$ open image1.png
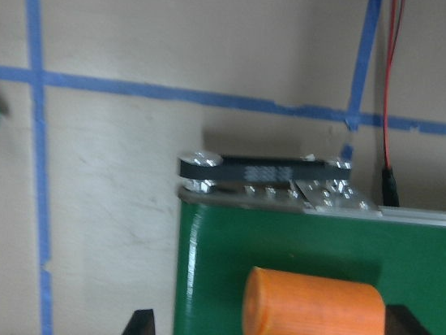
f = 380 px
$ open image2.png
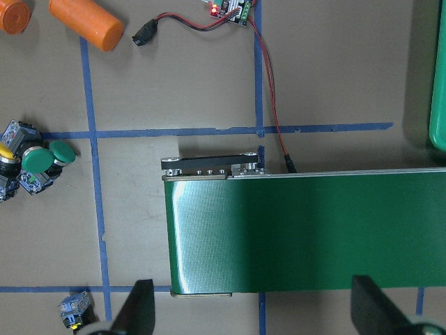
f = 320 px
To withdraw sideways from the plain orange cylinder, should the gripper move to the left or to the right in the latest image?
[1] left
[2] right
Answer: [2]
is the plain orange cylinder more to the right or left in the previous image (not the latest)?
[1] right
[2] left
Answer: [1]
